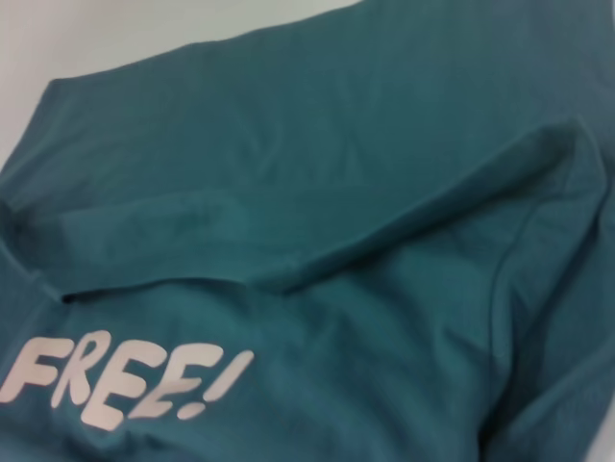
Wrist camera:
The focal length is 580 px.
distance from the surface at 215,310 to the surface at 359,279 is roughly 9.0 cm
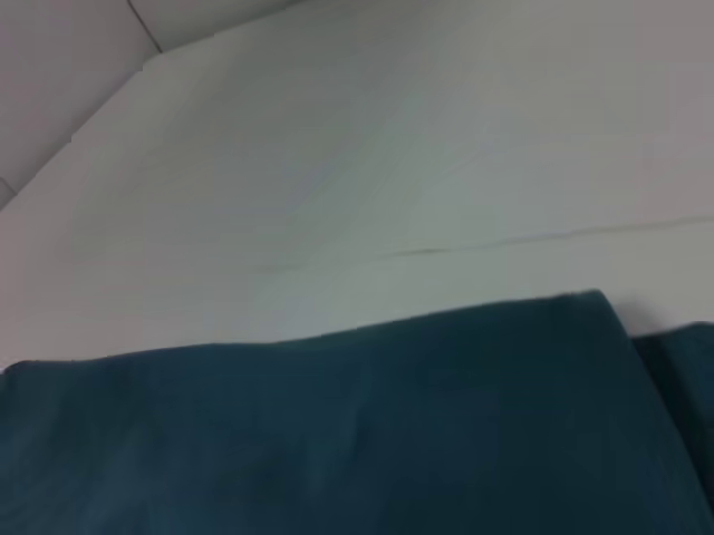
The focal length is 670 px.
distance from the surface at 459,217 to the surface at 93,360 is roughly 30.4 cm
